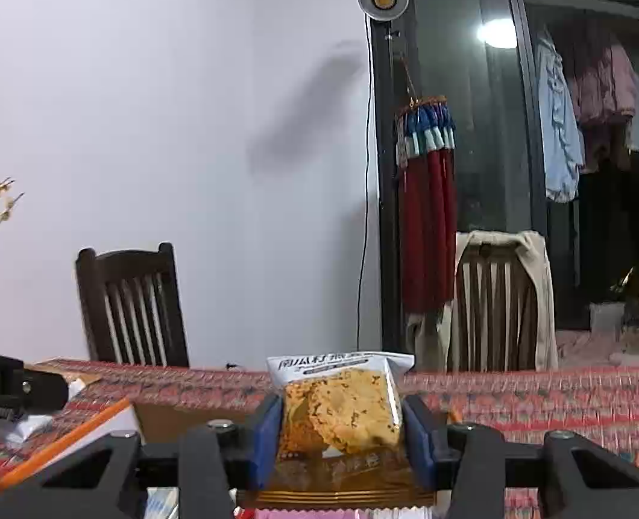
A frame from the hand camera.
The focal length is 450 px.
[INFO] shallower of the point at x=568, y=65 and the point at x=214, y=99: point at x=214, y=99
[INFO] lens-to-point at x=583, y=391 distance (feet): 1.8
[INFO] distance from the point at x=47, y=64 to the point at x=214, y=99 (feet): 3.0
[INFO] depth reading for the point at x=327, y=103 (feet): 6.5
